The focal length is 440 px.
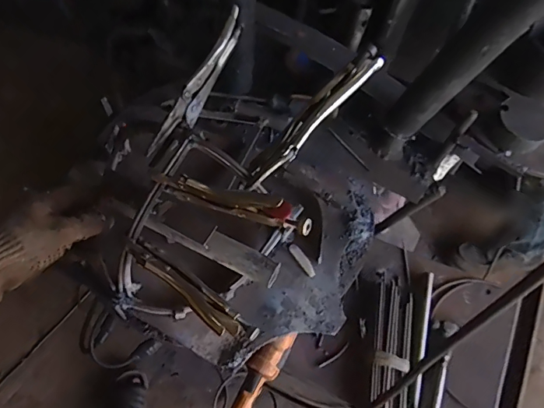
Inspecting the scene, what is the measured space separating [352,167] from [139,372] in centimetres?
91.4

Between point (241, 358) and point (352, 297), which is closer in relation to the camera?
point (241, 358)

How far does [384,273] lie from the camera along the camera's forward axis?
0.88 meters

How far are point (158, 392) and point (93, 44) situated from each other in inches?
51.12

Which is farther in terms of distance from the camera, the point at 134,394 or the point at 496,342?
the point at 134,394

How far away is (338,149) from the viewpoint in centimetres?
66.4

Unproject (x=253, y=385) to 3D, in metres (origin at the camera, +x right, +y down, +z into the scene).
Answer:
(-0.032, 0.307, 0.744)

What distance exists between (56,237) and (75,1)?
1631mm

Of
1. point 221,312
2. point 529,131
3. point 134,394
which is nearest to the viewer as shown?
point 221,312

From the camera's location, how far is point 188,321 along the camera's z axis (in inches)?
20.03

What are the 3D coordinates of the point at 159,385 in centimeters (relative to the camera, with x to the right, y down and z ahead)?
(-31.6, 51.1, 122.0)

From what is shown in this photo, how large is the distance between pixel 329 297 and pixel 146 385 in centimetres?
88.2

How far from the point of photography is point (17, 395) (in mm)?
1203

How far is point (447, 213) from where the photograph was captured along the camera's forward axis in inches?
60.64

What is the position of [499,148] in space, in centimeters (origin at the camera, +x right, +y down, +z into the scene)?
(30.3, -7.4, 61.5)

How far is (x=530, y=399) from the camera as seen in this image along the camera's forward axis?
1344mm

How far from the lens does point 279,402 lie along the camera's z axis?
123.8cm

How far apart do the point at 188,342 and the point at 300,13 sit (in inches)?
22.86

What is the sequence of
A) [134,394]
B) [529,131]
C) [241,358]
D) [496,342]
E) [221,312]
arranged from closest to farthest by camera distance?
[221,312], [241,358], [529,131], [496,342], [134,394]

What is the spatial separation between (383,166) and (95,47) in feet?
4.67

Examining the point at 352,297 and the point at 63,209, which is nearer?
the point at 63,209

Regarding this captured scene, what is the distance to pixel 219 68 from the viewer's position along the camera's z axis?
0.53 metres

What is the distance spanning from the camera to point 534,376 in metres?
1.37
